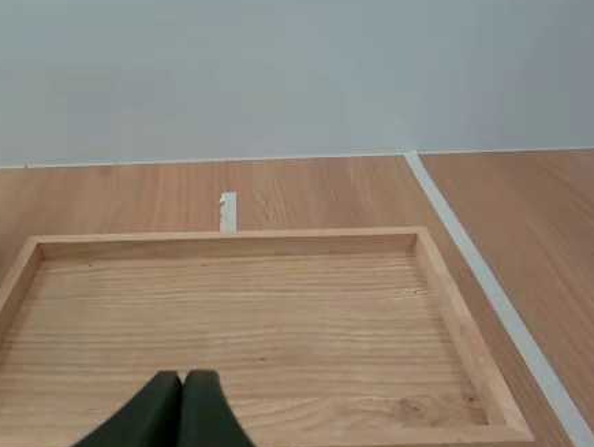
Input: what depth is the wooden tray at pixel 242,361 at
Output: Approximately 26.7 cm
Input: What is the distance between the camera and the point at 83,86?
Output: Approximately 42.5 cm
Input: Between the point at 500,386 and the point at 451,170, what's closest to the camera?
Output: The point at 500,386
Input: Is the point at 26,79 less than 63 cm away from where the picture was taken? (yes/no)
Output: Yes
Input: How far is the point at 523,413 from where the picture was taken?
Output: Approximately 25.8 cm
Input: what depth is the point at 564,421 at
Output: Approximately 25.5 cm
